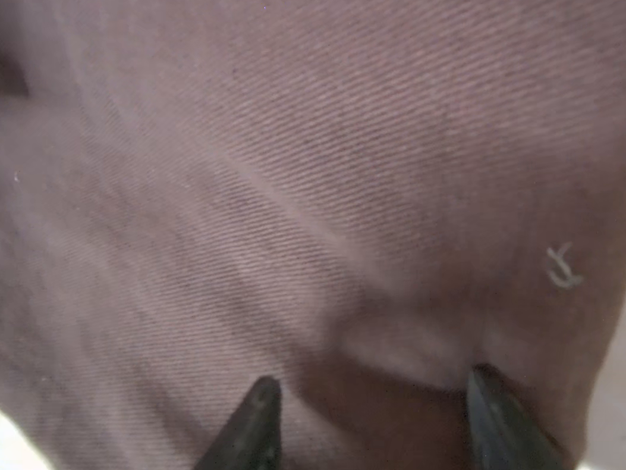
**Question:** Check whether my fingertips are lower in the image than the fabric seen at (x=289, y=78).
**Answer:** yes

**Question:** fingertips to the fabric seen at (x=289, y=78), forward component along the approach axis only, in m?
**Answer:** 0.029 meters

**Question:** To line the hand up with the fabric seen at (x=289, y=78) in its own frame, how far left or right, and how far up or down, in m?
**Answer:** 0.018 meters to the left, 0.067 meters up

